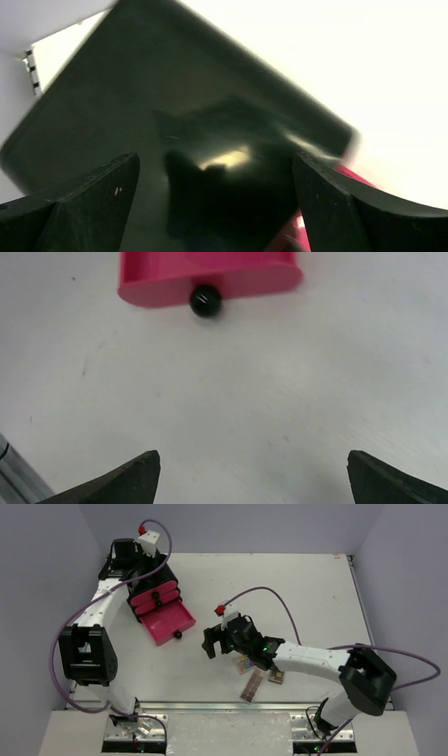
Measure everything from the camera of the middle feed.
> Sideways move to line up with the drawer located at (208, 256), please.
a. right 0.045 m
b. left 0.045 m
b. left 0.045 m
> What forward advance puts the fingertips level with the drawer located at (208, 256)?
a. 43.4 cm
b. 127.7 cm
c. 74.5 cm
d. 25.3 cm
d. 25.3 cm
